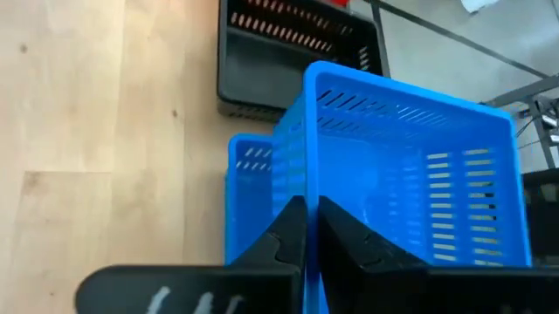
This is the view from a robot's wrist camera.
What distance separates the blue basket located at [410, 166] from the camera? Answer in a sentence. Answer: In this image, the depth of the blue basket located at [410, 166] is roughly 19.9 centimetres.
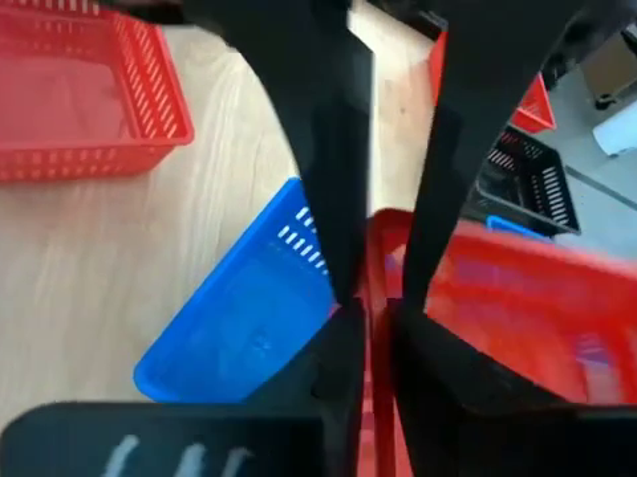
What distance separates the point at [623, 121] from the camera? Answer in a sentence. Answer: In this image, the depth of the point at [623, 121] is roughly 262.6 centimetres.
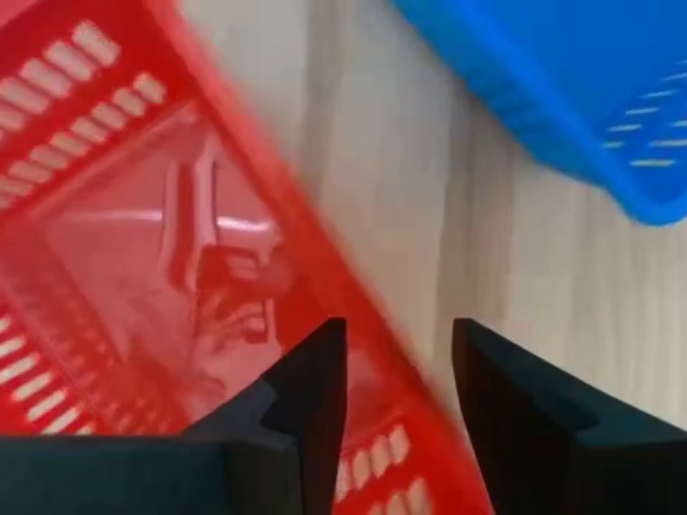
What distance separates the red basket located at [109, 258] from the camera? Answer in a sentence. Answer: In this image, the depth of the red basket located at [109, 258] is roughly 14.3 centimetres.
